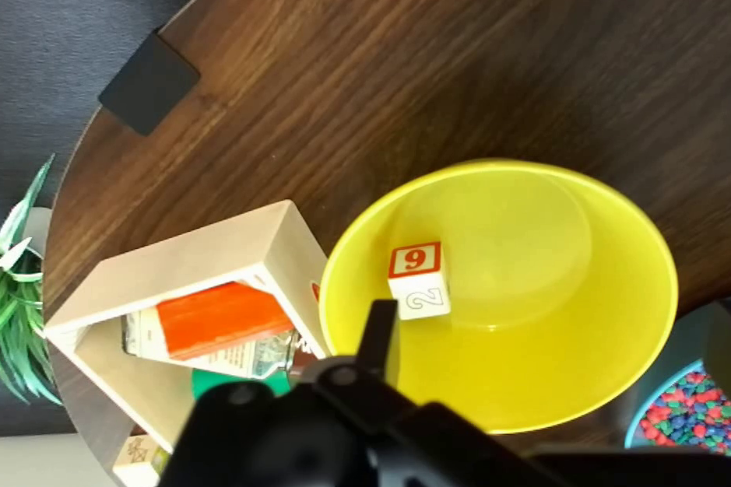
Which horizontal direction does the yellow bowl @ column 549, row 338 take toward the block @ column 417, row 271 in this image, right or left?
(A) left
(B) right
(A) left
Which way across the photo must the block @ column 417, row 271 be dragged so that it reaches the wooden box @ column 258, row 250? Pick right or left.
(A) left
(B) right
(A) left
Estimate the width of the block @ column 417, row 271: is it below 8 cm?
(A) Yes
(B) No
(A) Yes
